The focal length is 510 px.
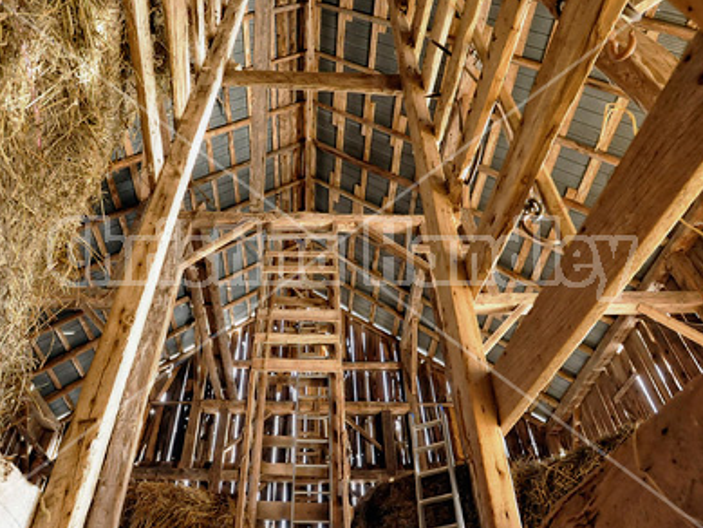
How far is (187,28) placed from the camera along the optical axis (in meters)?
2.88

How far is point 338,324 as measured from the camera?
6.60 meters

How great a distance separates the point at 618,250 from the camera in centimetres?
117

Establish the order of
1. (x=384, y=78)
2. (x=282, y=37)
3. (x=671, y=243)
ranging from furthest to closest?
(x=282, y=37)
(x=671, y=243)
(x=384, y=78)

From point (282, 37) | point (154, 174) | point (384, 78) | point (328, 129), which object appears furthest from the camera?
point (328, 129)

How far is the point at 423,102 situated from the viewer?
3.27 m

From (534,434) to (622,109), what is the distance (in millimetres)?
7479

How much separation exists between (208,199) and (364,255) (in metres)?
3.54

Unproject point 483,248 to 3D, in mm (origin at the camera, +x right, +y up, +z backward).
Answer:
(527, 65, -2067)

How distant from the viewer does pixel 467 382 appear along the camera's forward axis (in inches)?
73.2

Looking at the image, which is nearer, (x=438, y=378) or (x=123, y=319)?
(x=123, y=319)

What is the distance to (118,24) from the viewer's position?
2269mm

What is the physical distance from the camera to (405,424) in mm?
10723

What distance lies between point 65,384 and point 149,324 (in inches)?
221

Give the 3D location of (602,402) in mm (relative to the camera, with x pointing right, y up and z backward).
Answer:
(4202, -2315, -8791)

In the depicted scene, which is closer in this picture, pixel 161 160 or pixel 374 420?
pixel 161 160

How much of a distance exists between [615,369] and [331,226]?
525 cm

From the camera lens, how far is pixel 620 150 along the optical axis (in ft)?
20.7

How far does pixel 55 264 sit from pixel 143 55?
1109mm

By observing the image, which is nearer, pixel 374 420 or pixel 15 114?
pixel 15 114

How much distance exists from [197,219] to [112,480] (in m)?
3.44

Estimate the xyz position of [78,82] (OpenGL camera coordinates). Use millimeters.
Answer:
(-1103, 733, -1968)

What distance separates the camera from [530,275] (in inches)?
330
